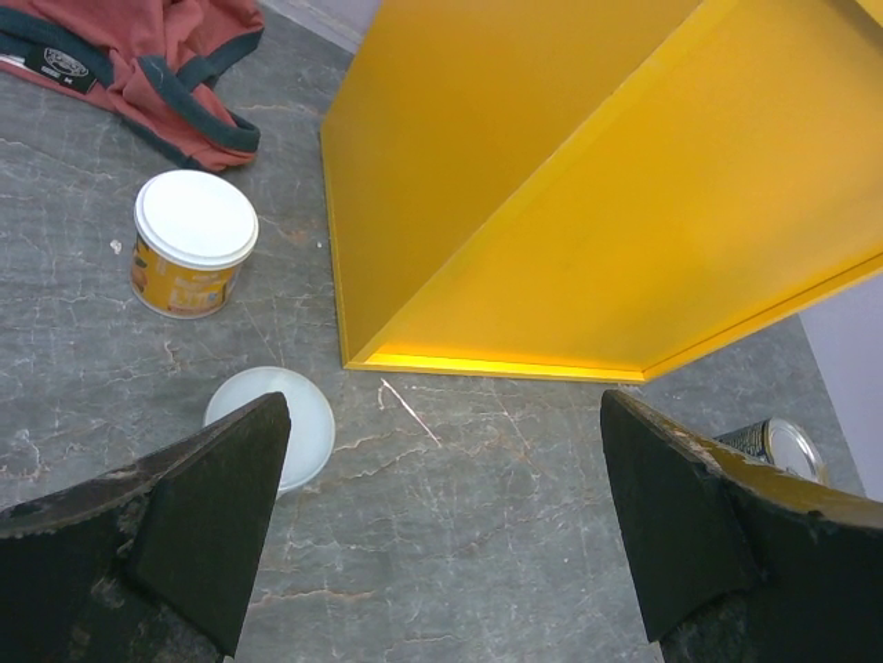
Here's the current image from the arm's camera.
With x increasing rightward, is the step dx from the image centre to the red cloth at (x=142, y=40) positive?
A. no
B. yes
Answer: A. no
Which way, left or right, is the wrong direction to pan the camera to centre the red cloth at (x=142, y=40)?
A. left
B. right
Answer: B. right
